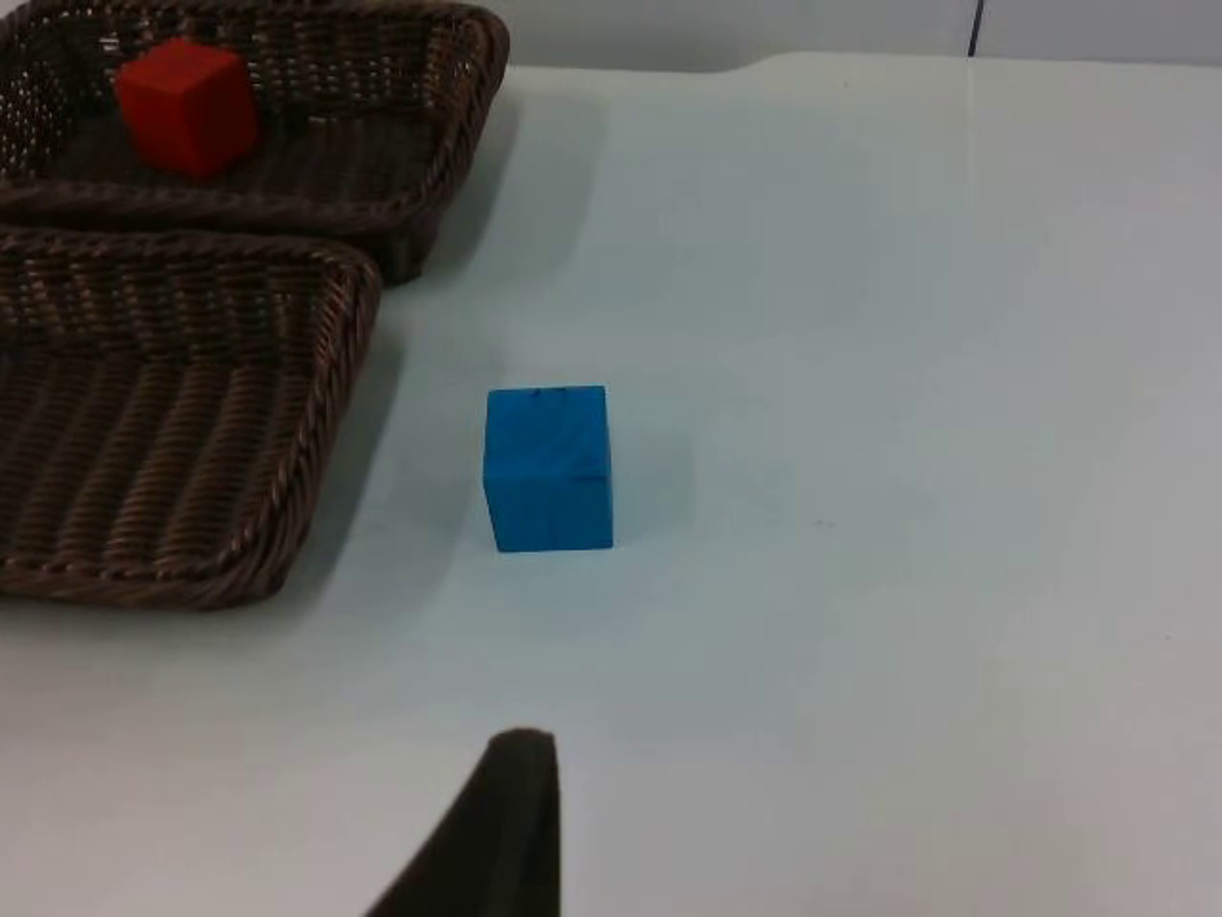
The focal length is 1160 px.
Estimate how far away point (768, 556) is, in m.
0.478
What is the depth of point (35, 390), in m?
0.546
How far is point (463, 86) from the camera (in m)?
0.605
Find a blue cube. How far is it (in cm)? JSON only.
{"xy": [545, 434], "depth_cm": 46.3}
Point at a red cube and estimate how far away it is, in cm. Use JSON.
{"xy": [184, 94], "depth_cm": 60.0}
